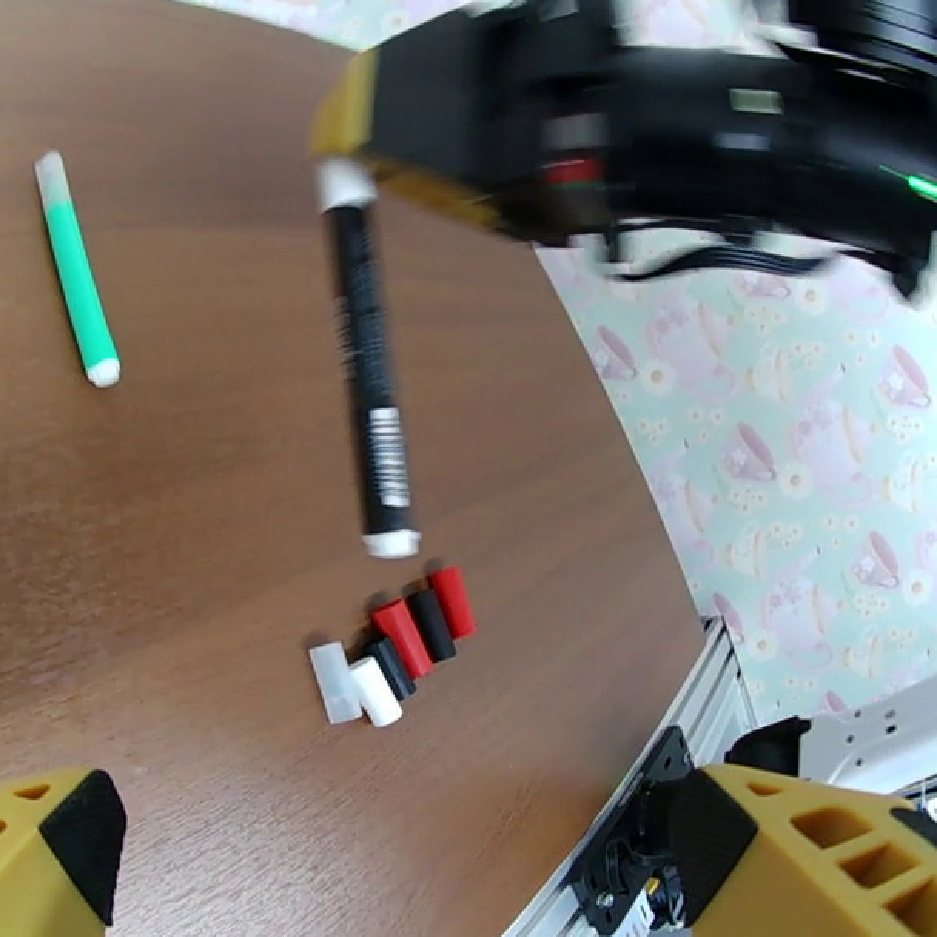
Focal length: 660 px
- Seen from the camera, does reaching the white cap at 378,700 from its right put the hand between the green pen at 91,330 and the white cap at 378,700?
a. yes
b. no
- b. no
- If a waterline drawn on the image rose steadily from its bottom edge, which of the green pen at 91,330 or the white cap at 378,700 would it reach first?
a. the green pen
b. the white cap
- b. the white cap
